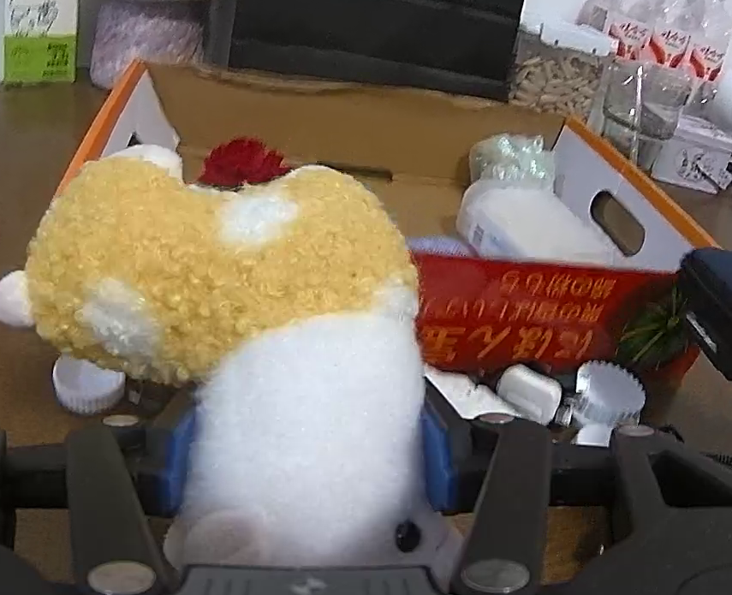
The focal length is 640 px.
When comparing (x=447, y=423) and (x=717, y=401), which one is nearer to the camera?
(x=447, y=423)

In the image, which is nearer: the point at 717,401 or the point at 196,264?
the point at 196,264

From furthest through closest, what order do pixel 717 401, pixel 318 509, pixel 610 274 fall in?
pixel 717 401 > pixel 610 274 > pixel 318 509

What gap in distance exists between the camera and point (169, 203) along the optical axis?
0.471 ft

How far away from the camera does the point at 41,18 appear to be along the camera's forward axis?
1.621ft

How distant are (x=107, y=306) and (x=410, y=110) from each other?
354 millimetres

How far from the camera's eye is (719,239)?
0.53 meters

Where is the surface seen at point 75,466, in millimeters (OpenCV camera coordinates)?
(-42, 26, 86)

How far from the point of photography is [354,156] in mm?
465

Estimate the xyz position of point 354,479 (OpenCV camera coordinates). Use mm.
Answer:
(-2, 34, 115)

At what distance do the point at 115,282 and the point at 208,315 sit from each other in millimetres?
24

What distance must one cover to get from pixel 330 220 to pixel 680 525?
0.10 m

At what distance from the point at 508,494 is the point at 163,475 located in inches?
2.18

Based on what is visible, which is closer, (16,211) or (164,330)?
(164,330)

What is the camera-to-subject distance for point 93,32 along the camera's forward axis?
557 mm

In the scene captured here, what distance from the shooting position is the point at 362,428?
0.12 meters

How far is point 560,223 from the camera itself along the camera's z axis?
1.207ft

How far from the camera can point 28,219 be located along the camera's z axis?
338 mm

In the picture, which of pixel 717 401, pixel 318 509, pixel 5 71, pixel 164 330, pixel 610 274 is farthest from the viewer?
pixel 5 71

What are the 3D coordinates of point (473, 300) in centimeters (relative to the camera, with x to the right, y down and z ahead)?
(4.5, 0.2, 26.7)

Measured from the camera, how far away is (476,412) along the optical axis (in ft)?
0.81

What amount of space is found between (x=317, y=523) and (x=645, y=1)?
0.69 metres

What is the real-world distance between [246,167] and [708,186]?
0.52 metres
